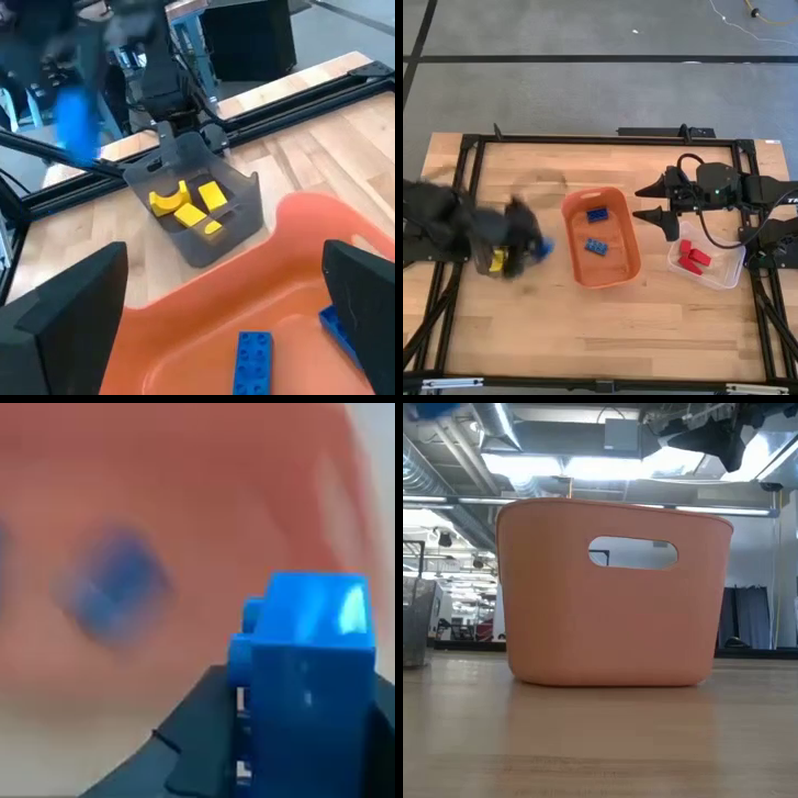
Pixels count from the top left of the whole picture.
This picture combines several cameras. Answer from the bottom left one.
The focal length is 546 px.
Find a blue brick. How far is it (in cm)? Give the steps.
Pixel: (300, 693)
Opposite edges: (249, 737), (364, 737)
Size in pixels = 364 - 249 = 115 px
Real size ≈ 1.8 cm
Depth = focal length · real size / size in pixels = 546 · 1.8 / 115 = 8.5 cm
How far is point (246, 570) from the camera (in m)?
0.39
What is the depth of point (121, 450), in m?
0.39
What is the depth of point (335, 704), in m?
0.08
